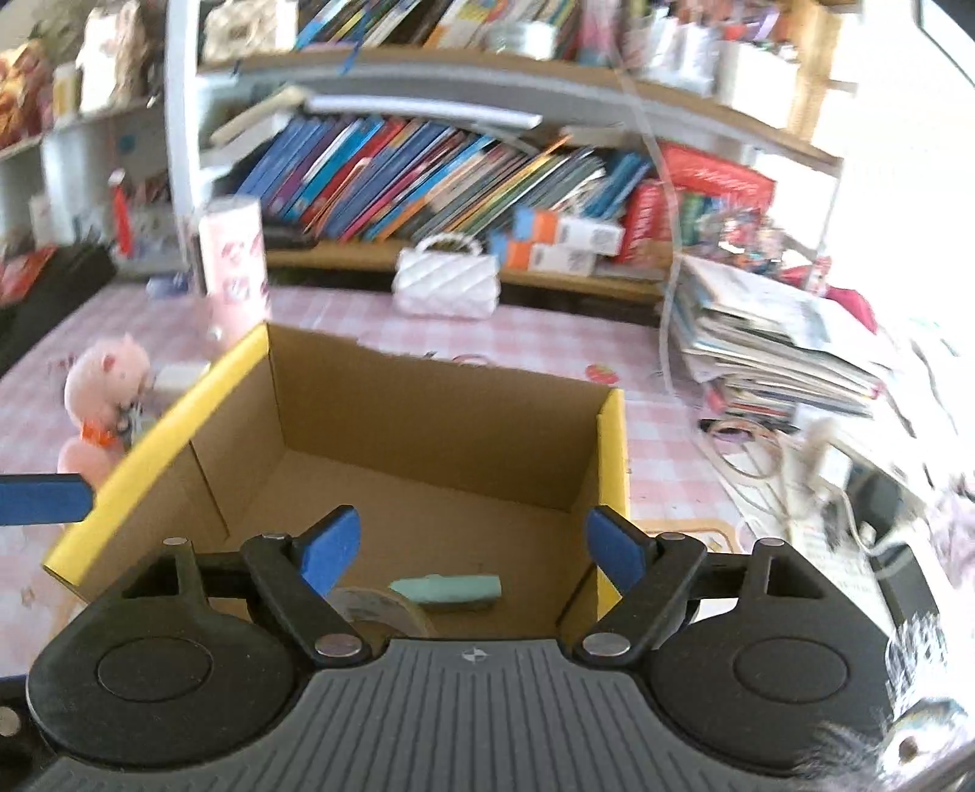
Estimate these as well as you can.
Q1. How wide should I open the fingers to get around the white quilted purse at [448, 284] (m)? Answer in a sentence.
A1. To grasp the white quilted purse at [448, 284], the gripper must open about 0.120 m.

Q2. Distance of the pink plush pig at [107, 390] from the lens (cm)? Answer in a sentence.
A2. In this image, the depth of the pink plush pig at [107, 390] is roughly 29.3 cm.

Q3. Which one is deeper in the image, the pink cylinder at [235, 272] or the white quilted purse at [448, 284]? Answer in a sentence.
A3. Comparing how far the white quilted purse at [448, 284] and the pink cylinder at [235, 272] are from the camera, the farther is the white quilted purse.

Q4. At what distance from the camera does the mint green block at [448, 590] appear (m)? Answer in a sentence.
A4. The depth of the mint green block at [448, 590] is 0.255 m.

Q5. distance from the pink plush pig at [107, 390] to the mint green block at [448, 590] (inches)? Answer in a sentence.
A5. Measured in 3D, the distance from the pink plush pig at [107, 390] to the mint green block at [448, 590] is 12.6 in.

